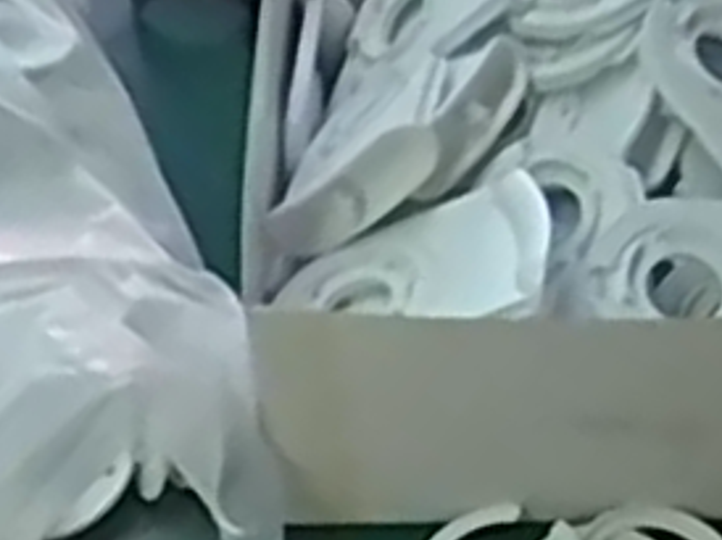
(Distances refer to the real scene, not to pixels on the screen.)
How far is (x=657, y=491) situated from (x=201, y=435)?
0.132 meters

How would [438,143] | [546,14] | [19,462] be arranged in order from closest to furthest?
[19,462] < [438,143] < [546,14]

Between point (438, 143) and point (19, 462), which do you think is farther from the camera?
point (438, 143)

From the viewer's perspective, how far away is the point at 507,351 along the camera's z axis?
0.430m

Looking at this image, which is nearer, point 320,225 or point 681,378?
point 681,378

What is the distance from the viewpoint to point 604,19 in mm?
512

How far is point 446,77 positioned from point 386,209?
0.058 meters

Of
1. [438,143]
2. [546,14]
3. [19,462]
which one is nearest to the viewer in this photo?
[19,462]

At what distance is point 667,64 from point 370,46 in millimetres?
118

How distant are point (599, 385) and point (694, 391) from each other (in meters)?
0.026

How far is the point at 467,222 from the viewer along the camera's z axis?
470 mm

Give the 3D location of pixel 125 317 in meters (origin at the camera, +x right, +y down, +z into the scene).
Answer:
(-0.062, 0.013, 0.450)

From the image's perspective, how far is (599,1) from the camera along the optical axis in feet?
1.709

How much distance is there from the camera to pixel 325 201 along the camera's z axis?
47.7 cm

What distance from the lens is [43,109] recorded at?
535mm

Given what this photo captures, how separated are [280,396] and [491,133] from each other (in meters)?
0.106

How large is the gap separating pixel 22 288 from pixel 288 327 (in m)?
0.075

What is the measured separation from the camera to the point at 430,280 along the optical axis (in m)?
0.461

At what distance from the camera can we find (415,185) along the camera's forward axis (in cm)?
47.4

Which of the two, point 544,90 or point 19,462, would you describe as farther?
point 544,90

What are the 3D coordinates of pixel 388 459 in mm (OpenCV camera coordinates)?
(8, 53, 471)

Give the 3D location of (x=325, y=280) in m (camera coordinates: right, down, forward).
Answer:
(-0.010, 0.003, 0.482)

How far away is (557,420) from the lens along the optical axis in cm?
45.5
